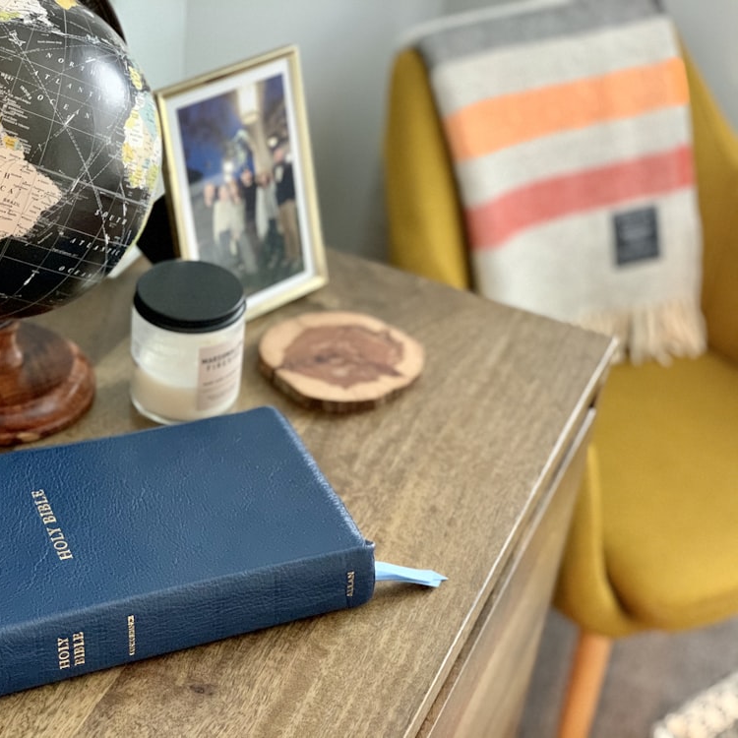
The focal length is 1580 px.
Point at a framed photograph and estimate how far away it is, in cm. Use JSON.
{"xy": [245, 176], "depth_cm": 107.1}
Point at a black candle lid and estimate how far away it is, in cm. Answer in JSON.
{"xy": [189, 296], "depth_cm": 93.8}
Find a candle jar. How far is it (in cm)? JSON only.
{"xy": [187, 340], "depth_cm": 92.8}
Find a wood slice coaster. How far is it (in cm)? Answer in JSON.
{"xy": [338, 360], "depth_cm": 103.1}
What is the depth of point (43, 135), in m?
0.81
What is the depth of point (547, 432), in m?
1.00
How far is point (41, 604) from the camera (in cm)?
78.4
